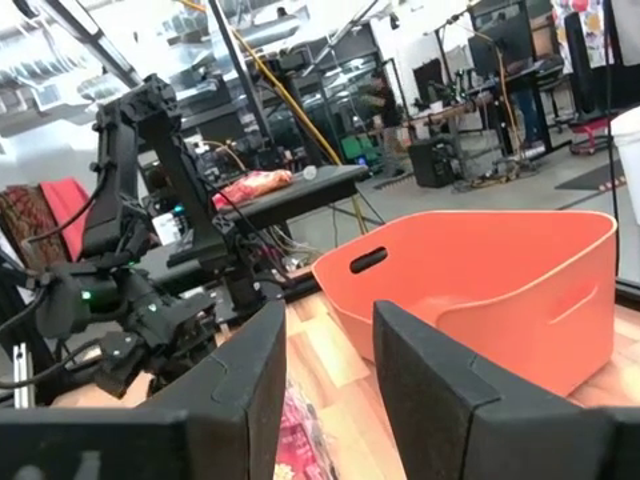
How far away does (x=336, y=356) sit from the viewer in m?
0.538

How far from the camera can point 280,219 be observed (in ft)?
3.433

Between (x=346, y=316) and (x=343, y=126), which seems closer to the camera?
(x=346, y=316)

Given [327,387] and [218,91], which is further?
[218,91]

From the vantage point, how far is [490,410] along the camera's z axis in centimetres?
5.9

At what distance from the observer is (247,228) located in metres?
1.013

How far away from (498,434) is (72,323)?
45.5 centimetres

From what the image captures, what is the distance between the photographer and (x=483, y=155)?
13.898 ft

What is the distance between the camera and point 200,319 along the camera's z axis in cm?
45.4

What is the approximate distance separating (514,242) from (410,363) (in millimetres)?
419

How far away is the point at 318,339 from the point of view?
0.601 m

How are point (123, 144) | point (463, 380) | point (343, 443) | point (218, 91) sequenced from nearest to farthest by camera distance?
point (463, 380) → point (343, 443) → point (123, 144) → point (218, 91)

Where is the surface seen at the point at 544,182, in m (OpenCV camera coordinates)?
(1.872, -0.484, 3.716)

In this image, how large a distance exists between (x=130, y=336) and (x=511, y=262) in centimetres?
41.2

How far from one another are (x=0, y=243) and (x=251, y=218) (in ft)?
1.676

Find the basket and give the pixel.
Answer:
(483, 294)

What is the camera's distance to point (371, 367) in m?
0.492

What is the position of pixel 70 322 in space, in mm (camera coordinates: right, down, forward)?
(-253, 83, 416)
